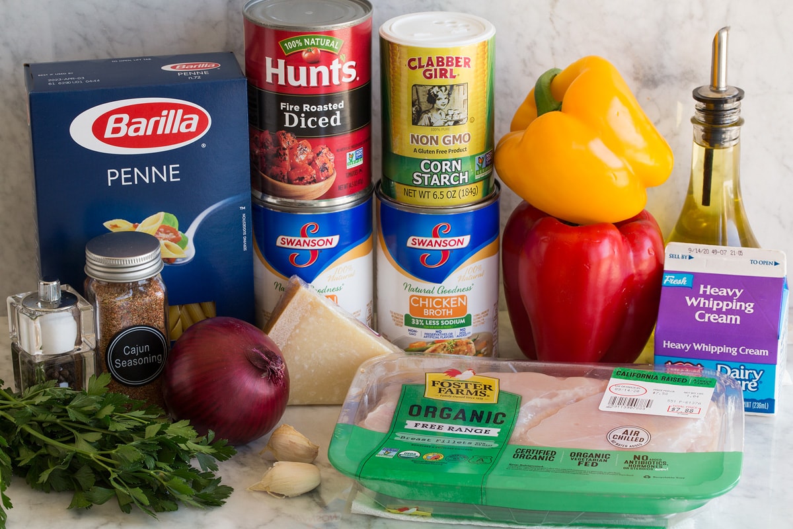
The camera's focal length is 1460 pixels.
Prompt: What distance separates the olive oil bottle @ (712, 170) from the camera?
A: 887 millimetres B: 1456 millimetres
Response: A

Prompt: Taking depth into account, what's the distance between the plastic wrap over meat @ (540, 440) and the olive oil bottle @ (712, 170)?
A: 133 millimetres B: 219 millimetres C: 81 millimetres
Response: B

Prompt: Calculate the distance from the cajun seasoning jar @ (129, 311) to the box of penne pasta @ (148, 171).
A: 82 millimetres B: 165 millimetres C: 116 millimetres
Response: A

